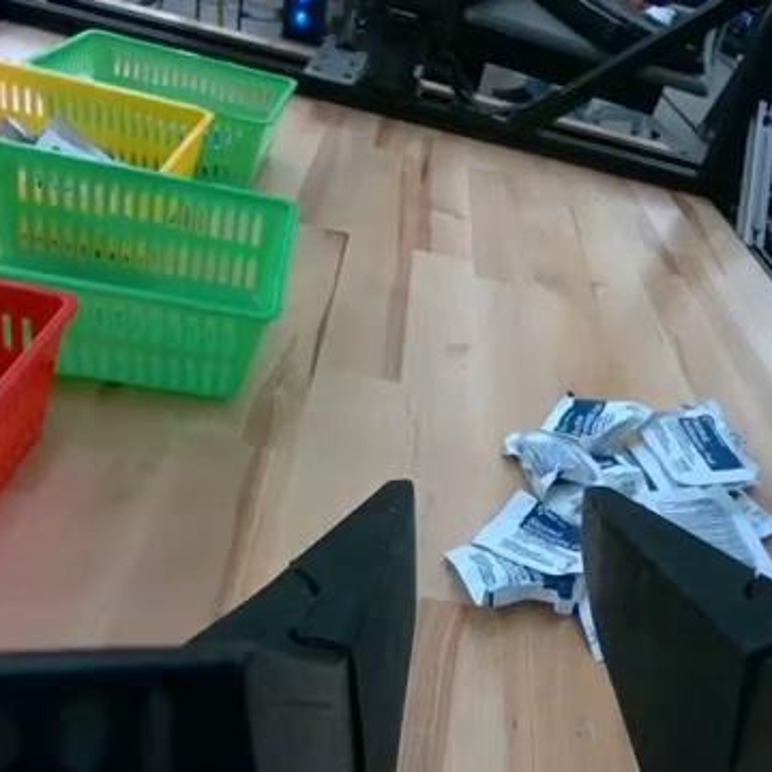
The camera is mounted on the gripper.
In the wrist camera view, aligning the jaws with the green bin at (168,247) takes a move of one hundred fifty-nine millimetres left and two millimetres up.
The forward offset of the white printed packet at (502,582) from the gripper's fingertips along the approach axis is one hundred thirty-three millimetres.
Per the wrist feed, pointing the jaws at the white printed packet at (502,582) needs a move down.
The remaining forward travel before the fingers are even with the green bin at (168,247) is two hundred seventy-nine millimetres.
